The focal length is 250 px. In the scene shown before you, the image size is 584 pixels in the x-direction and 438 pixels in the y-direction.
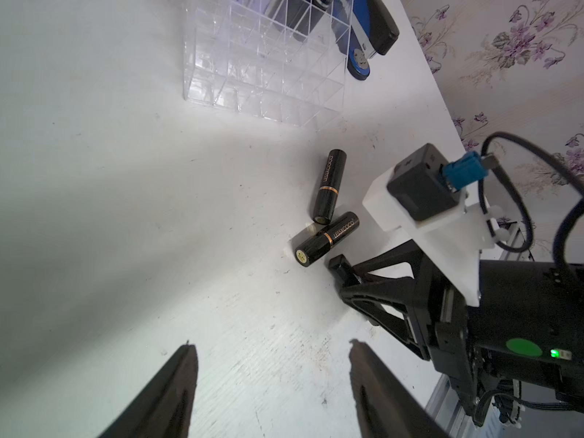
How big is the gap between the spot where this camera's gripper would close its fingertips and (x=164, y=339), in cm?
10.5

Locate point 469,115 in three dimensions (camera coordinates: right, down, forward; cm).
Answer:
(38.2, -21.0, 55.7)

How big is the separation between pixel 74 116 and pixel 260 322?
0.192 m

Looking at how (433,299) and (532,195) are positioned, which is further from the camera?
(532,195)

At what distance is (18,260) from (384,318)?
26.1 centimetres

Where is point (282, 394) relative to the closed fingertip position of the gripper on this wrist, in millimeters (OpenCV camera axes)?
(-2, 83, 104)

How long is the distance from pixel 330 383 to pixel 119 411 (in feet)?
0.540

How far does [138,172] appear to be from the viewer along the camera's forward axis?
0.555 ft

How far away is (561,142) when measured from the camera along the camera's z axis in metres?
0.486

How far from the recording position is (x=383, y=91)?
1.236 feet

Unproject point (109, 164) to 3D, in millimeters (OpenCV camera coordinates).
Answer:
(-126, -35, 160)

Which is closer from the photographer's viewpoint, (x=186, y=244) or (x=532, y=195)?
(x=186, y=244)

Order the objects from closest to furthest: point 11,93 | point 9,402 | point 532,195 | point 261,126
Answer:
point 9,402 < point 11,93 < point 261,126 < point 532,195

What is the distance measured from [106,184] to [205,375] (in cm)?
14.1

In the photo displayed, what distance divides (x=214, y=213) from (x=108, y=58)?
132mm

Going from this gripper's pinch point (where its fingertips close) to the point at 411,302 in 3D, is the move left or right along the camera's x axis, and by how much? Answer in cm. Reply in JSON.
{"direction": "right", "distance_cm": 8.8}

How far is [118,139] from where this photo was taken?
0.544 ft

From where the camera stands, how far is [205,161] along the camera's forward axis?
19.9 cm

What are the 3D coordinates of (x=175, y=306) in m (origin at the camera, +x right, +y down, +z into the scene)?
(-0.082, 0.057, 0.167)

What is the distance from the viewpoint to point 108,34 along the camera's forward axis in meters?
0.175

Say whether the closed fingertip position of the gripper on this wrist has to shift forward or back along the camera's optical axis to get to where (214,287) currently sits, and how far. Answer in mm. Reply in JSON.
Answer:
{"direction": "forward", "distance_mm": 89}

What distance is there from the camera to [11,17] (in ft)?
0.472

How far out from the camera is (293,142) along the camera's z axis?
0.842ft

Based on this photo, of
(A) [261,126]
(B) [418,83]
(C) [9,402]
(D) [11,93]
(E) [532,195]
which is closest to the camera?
(C) [9,402]

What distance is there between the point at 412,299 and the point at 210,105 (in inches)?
8.48

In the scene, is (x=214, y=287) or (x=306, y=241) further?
(x=306, y=241)

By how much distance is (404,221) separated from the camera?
6.32 inches
